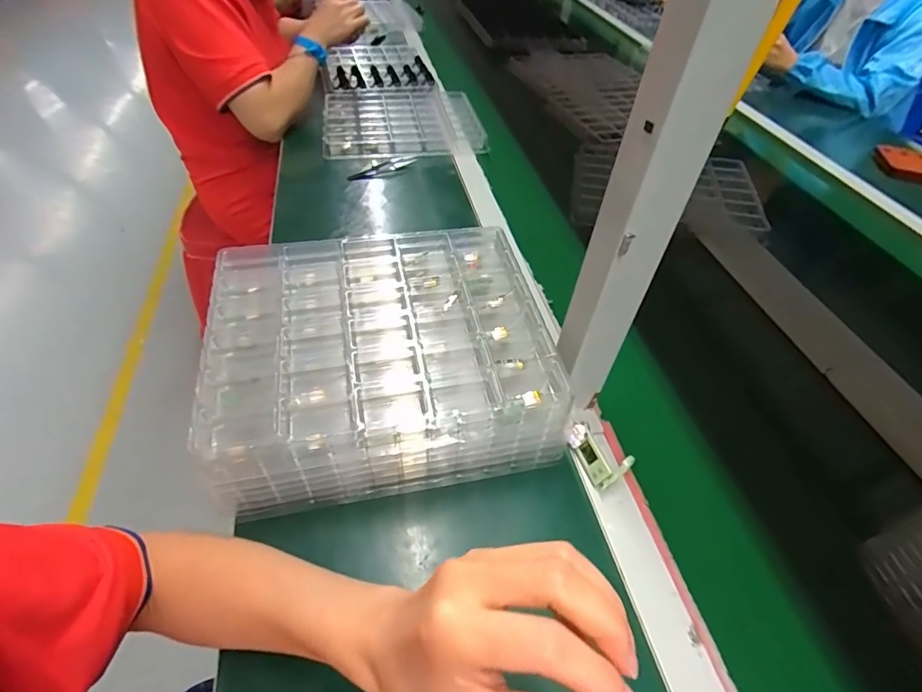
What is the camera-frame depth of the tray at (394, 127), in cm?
95.4
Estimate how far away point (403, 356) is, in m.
0.422
